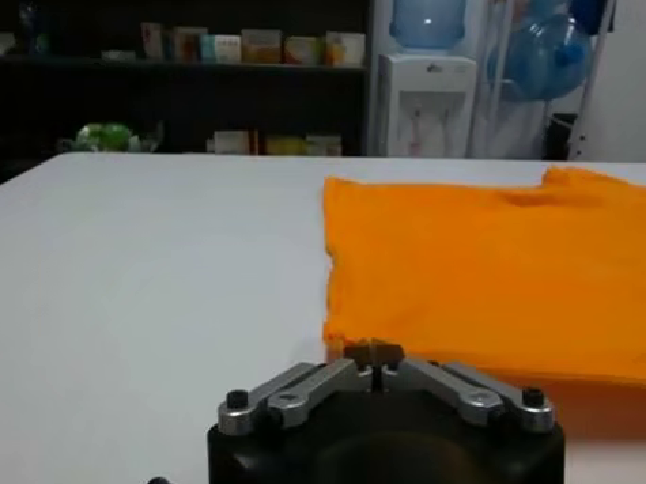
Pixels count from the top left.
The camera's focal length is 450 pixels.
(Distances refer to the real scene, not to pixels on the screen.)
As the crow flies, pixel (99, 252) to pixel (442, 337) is 13.5 inches.
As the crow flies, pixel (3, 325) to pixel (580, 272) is 19.2 inches.
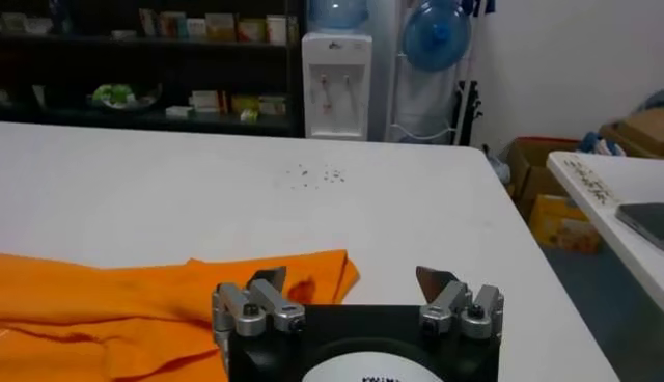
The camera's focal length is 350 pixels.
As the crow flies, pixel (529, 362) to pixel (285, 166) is 18.2 inches.
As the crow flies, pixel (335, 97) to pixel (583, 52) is 49.2 inches.
